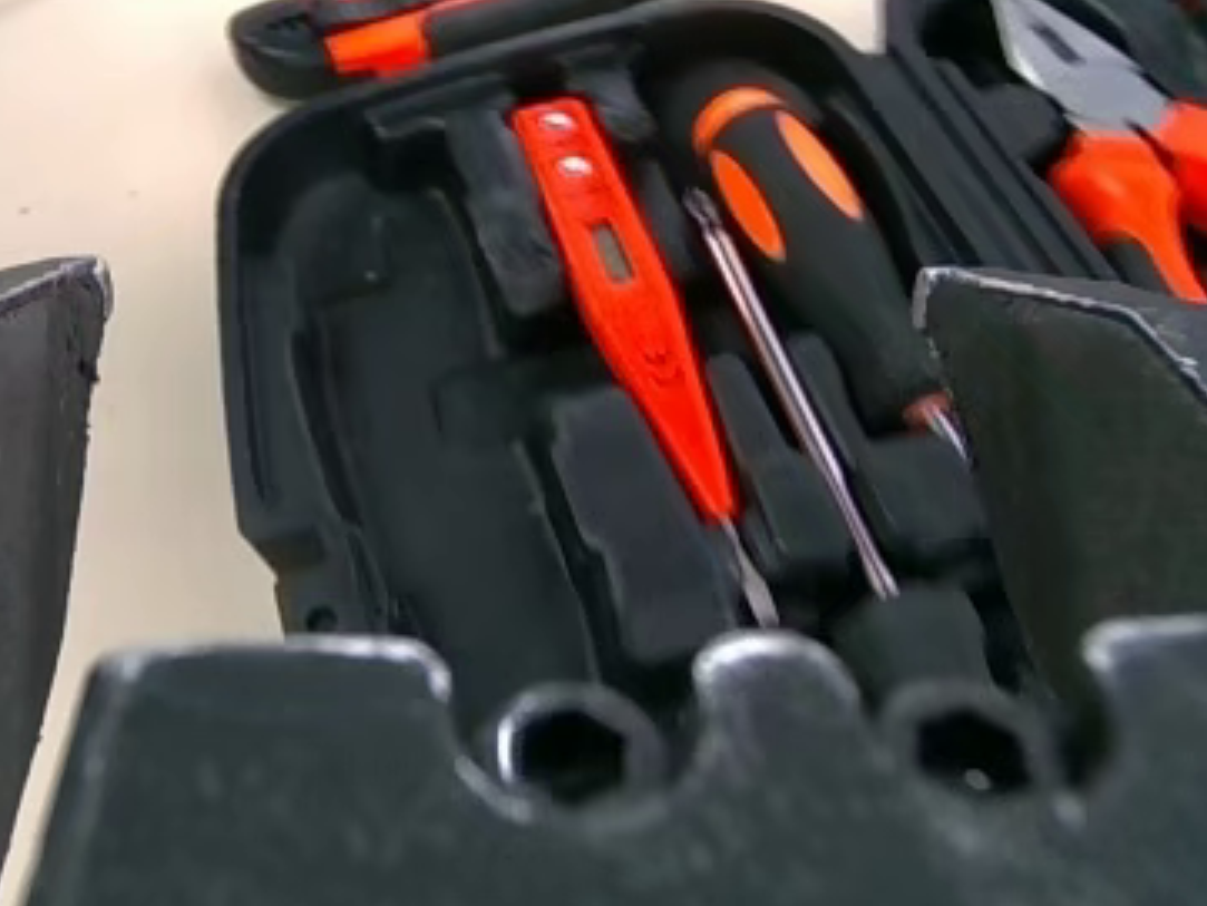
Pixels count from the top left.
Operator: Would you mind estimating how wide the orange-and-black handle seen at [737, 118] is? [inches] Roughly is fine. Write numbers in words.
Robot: one inch
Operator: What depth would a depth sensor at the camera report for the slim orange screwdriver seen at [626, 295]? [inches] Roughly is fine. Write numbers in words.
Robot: ten inches
